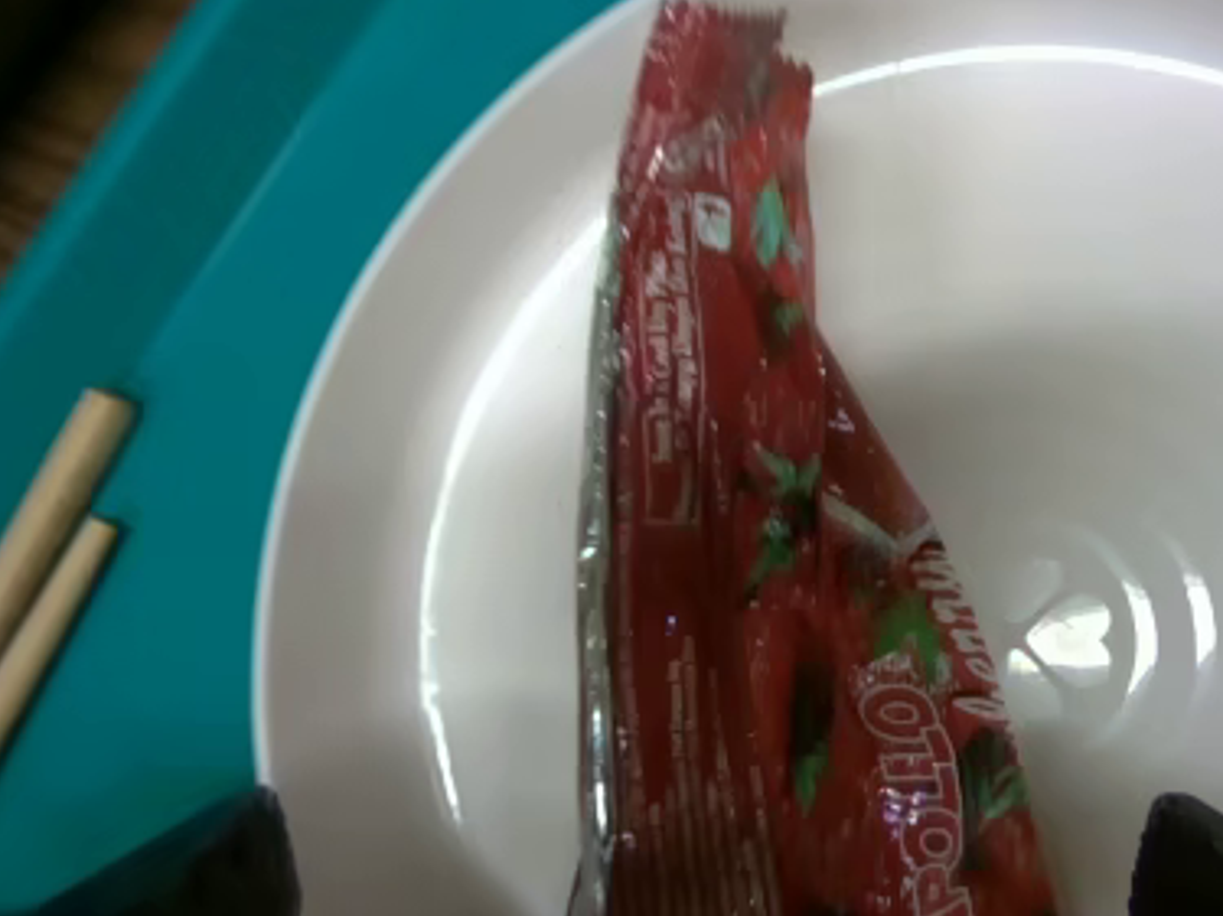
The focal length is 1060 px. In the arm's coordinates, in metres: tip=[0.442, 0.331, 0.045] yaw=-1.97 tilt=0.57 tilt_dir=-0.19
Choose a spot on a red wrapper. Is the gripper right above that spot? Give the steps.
Red wrapper: at (816, 911)
Going straight down, the gripper lands at: (731, 809)
Gap right in the image ≈ 0.009 m
Gap up in the image ≈ -0.011 m
Image right, in the arm's axes = (cos(yaw), sin(yaw)) = (cos(-1.97), sin(-1.97)) = (-0.389, -0.921)
Image up, in the arm's axes = (-sin(yaw), cos(yaw)) = (0.921, -0.389)
Move = gap right · image right + gap up · image up = 0.009 · (-0.389, -0.921) + (-0.011) · (0.921, -0.389) = (-0.014, -0.004) m
Goal = tip + move = (0.442, 0.331) + (-0.014, -0.004) = (0.428, 0.327) m
Distance to move = √((-0.014)² + (-0.004)²) = 0.015 m
Lined up (within 0.02 m)? 0.015 < 0.02, so yes
